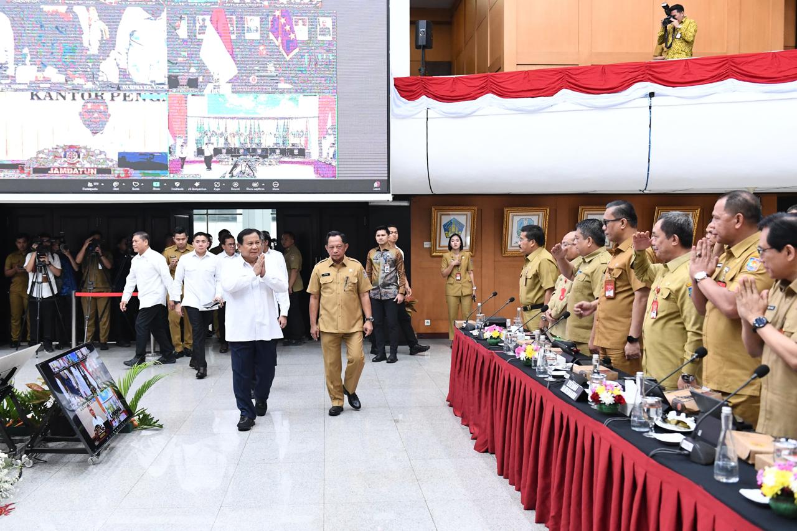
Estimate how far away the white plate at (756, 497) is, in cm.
165.0
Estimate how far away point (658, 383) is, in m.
2.336
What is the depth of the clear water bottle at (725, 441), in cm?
178.7
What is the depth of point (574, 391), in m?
2.797
